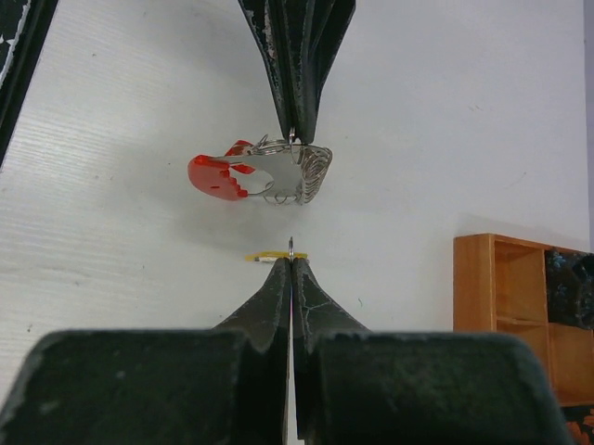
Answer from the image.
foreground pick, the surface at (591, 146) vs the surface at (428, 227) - the surface at (428, 227)
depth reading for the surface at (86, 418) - 0.029 m
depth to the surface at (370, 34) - 0.406 m
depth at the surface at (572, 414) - 0.376 m
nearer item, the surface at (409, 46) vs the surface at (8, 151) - the surface at (8, 151)
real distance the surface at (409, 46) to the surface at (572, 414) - 0.443 m
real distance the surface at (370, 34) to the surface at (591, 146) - 0.424 m
